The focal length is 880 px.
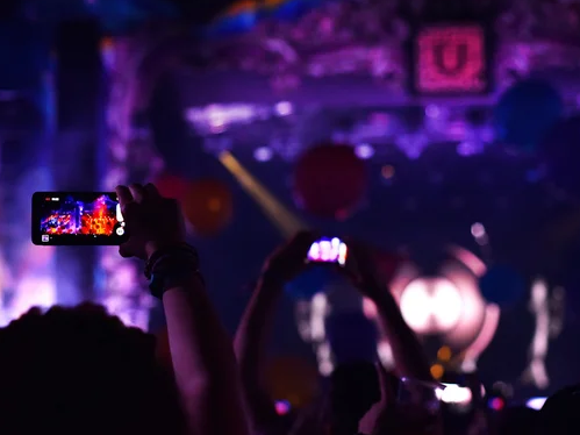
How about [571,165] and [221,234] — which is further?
[221,234]

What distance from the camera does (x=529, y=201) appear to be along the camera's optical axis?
25.1ft

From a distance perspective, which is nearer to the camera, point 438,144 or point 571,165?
point 571,165

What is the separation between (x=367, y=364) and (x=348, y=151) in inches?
94.2

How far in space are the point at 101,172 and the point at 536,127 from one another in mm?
2958

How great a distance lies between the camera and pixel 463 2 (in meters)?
5.95

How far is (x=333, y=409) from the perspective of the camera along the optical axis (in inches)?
76.5

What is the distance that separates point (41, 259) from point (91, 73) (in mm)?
1285

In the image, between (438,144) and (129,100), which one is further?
(438,144)

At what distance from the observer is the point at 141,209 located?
1.15 metres

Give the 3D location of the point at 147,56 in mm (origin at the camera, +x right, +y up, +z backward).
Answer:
(-1010, 1137, -6183)

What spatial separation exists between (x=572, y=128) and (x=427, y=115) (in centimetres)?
262

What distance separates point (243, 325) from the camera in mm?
1781

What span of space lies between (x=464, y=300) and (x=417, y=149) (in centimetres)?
141

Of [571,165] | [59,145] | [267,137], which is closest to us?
[571,165]

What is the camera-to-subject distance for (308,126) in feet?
21.8

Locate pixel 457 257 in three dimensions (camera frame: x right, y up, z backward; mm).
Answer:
(1473, -353, -7716)

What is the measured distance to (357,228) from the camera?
768 centimetres

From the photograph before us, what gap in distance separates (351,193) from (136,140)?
7.68 feet

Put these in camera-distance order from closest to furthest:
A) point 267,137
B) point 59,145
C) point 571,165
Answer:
point 571,165 < point 59,145 < point 267,137

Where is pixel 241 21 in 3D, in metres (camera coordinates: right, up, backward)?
(-0.34, 1.35, -6.05)

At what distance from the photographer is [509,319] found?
7732mm

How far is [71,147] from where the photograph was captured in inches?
227
